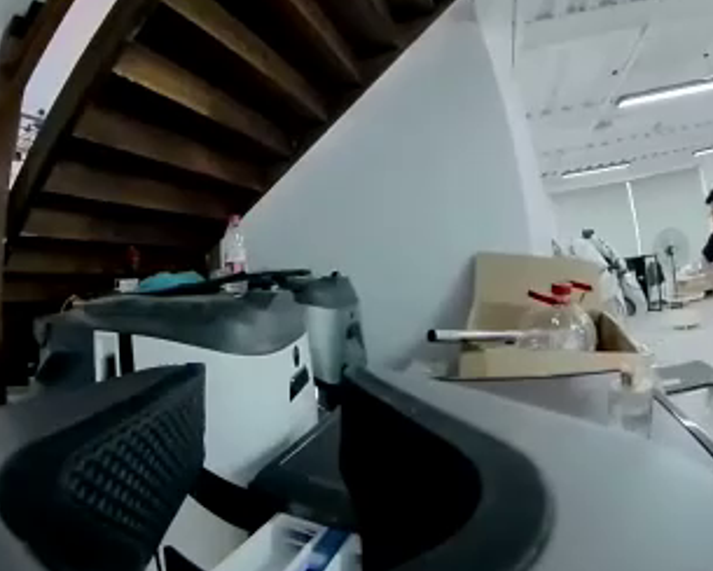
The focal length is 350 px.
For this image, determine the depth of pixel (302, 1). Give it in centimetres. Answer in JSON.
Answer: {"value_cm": 103.4}
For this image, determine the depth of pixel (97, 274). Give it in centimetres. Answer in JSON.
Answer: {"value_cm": 157.3}
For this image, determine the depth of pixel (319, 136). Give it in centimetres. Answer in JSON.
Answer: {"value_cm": 181.2}
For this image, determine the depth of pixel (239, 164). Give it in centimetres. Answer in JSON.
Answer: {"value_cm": 170.9}
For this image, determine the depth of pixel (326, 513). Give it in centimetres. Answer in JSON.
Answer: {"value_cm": 41.8}
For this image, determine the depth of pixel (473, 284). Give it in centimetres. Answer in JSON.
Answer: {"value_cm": 167.6}
